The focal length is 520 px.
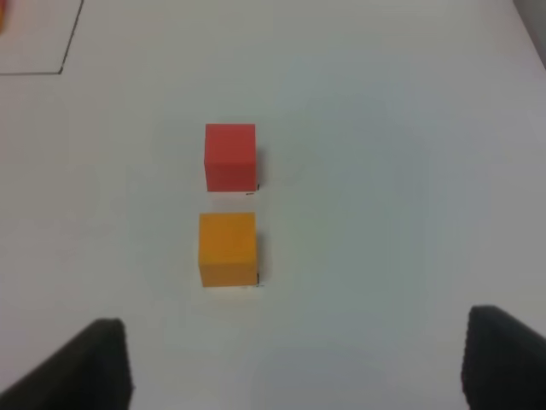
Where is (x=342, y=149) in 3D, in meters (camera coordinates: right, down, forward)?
(0.062, -0.051, 0.472)

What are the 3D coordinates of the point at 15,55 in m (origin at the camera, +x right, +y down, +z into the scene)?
(-0.261, -0.152, 0.529)

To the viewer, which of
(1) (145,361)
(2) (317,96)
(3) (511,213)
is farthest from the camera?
(2) (317,96)

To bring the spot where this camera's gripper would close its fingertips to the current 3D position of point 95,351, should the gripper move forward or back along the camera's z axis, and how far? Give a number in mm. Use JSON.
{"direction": "back", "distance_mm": 20}

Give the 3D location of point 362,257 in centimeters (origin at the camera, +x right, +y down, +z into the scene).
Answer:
(6.9, 4.1, 40.8)

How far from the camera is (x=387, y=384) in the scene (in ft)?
1.155

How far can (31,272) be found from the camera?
0.391 m

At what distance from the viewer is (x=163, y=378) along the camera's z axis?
34.9cm

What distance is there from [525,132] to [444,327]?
223 millimetres

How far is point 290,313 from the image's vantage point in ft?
1.243

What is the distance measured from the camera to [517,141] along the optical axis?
484mm

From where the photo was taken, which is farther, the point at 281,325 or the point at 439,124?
the point at 439,124

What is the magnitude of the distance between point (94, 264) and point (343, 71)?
308 mm

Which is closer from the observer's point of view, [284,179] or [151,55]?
[284,179]

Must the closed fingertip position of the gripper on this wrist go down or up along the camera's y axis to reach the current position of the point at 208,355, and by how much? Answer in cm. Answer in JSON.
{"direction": "down", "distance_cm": 7.3}

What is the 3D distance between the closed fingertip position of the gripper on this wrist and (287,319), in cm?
26.1

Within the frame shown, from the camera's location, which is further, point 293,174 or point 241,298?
point 293,174

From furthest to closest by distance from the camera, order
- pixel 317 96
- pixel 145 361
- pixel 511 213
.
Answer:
pixel 317 96, pixel 511 213, pixel 145 361

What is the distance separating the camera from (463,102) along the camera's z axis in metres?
0.511

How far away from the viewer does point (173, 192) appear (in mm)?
438

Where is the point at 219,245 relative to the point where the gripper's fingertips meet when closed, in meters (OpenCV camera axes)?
(-0.041, -0.002, 0.246)

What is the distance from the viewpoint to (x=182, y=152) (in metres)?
0.464

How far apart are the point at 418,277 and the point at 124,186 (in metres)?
0.250

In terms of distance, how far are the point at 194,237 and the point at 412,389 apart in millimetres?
195

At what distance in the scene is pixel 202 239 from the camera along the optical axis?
368 millimetres

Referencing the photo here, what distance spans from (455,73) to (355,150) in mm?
154

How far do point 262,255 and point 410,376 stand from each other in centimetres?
13.7
